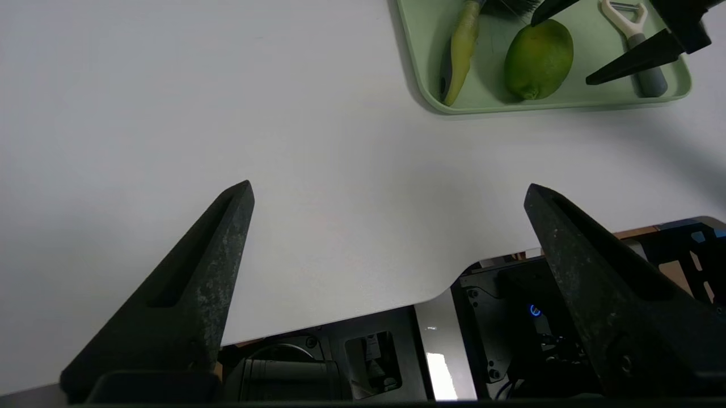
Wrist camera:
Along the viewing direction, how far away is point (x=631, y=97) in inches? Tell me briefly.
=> 17.2 inches or so.
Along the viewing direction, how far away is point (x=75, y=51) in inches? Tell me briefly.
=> 11.6 inches or so.
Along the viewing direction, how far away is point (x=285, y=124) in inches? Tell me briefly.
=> 12.7 inches or so.
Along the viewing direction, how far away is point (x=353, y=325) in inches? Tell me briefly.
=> 15.2 inches or so.
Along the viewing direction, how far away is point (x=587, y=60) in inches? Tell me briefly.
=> 17.1 inches or so.
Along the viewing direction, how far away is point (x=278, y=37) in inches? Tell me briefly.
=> 13.5 inches or so.
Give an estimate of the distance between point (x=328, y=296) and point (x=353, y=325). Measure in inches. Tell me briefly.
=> Just about 4.4 inches.
